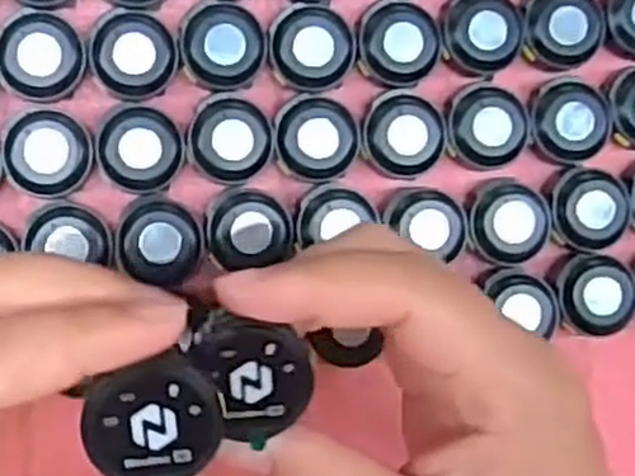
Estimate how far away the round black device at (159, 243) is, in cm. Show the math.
Endpoints: (159, 198), (159, 287)
True size ~ 3.0 cm
Apparent size = 287 - 198 = 89 px
Focal length ~ 890 px
Depth = focal length * true size / apparent size = 890 * 3.0 / 89 = 30.0 cm
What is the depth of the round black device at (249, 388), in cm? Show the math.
Endpoints: (254, 320), (254, 448)
True size ~ 2.9 cm
Apparent size = 448 - 320 = 128 px
Depth = focal length * true size / apparent size = 890 * 2.9 / 128 = 20.2 cm
